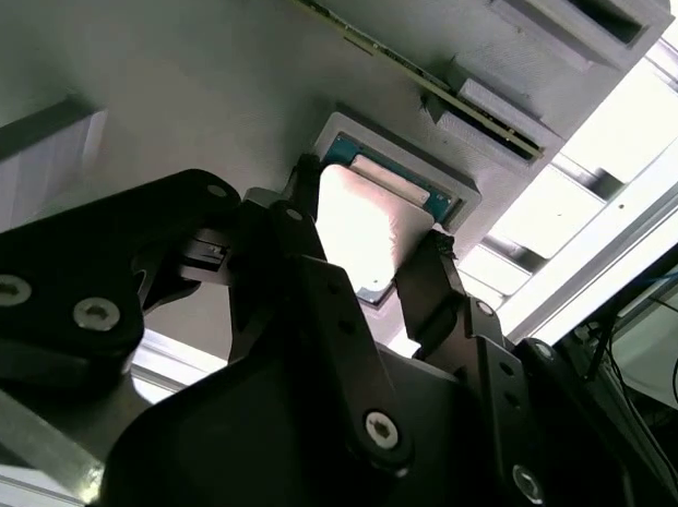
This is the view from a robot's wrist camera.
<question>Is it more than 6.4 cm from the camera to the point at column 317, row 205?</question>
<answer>yes</answer>
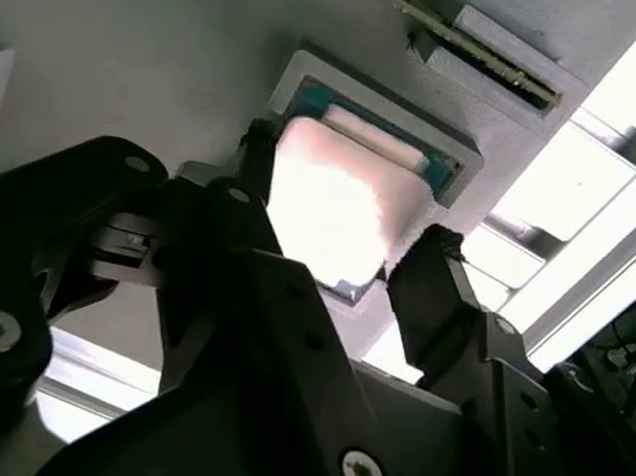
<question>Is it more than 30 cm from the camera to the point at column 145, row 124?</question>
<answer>no</answer>
